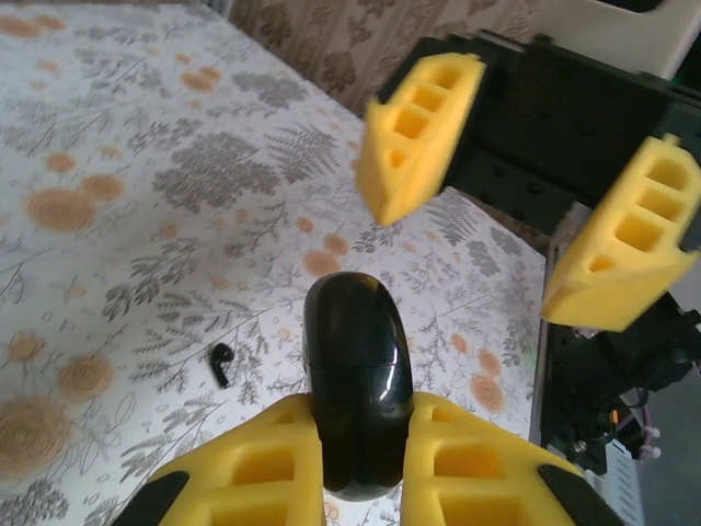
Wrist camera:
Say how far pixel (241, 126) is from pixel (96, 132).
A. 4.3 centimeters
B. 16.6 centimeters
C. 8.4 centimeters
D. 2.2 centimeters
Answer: B
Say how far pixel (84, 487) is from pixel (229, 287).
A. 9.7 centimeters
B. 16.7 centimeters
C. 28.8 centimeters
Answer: B
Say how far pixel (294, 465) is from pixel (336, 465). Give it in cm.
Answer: 1.2 centimeters
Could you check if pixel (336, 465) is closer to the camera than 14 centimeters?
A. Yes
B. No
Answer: A
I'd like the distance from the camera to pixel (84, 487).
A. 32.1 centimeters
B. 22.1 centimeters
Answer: B
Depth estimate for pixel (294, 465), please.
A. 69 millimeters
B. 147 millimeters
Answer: A
